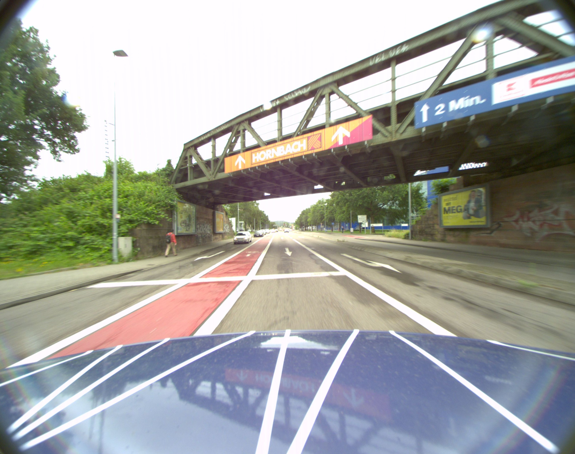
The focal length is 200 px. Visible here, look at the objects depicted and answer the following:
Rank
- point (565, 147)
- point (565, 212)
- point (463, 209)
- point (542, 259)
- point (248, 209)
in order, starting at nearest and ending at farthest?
point (542, 259) < point (565, 212) < point (565, 147) < point (463, 209) < point (248, 209)

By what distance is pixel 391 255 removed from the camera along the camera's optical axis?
969 centimetres

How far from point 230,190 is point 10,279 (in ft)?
46.1

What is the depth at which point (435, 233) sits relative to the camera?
1754 centimetres

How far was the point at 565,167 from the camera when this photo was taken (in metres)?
9.60

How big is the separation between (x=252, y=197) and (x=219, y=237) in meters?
8.91

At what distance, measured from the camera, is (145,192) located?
13390 millimetres

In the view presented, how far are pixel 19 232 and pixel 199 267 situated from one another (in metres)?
8.26

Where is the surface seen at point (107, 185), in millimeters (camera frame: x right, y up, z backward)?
(-12002, 2899, -13356)

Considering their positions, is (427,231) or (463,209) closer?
(463,209)

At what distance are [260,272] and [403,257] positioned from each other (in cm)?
626

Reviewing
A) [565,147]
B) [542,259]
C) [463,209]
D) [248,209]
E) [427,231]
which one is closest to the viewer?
[542,259]

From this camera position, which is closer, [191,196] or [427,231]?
[427,231]

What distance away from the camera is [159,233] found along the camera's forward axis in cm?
1358

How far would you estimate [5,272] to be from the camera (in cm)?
706

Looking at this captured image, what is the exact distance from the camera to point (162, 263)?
11104 mm

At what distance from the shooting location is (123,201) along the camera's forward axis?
12.5 meters

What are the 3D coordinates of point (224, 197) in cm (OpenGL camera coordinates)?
(-718, 355, -2257)

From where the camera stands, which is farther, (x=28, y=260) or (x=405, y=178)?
(x=405, y=178)

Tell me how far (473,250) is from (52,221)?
2350 centimetres

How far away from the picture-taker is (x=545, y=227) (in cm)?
1037

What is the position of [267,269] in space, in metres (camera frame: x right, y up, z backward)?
(-0.87, -1.67, -8.35)

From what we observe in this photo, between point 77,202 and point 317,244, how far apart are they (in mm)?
17346
